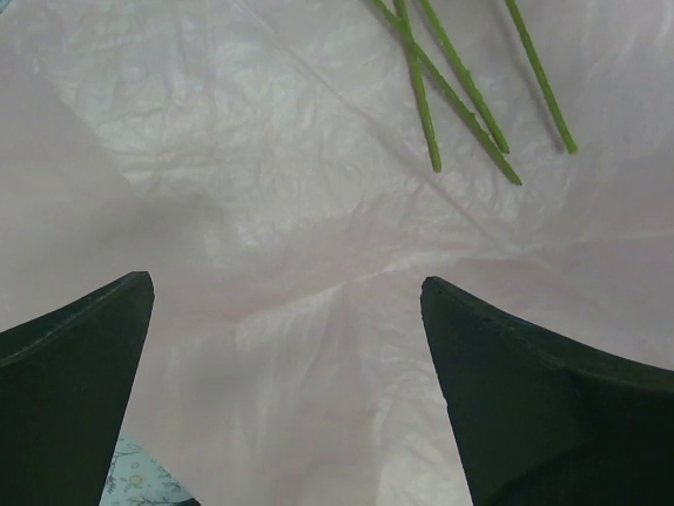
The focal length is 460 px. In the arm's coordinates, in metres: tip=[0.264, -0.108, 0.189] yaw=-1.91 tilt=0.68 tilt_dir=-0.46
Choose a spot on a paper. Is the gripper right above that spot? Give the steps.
Paper: pixel (189, 113)
Where the gripper would land: (263, 203)
Error right in the image ≈ -0.048 m
Error up in the image ≈ 0.060 m
Image right, in the arm's axes = (cos(yaw), sin(yaw)) = (cos(-1.91), sin(-1.91)) = (-0.333, -0.943)
Image up, in the arm's axes = (-sin(yaw), cos(yaw)) = (0.943, -0.333)
Move = error right × image right + error up × image up = -0.048 × (-0.333, -0.943) + 0.060 × (0.943, -0.333) = (0.073, 0.025) m
Target = tip + move = (0.264, -0.108) + (0.073, 0.025) = (0.337, -0.083) m
Distance to move = √(0.073² + 0.025²) = 0.077 m
Lined up (within 0.02 m)? 0.077 ≥ 0.02, so no
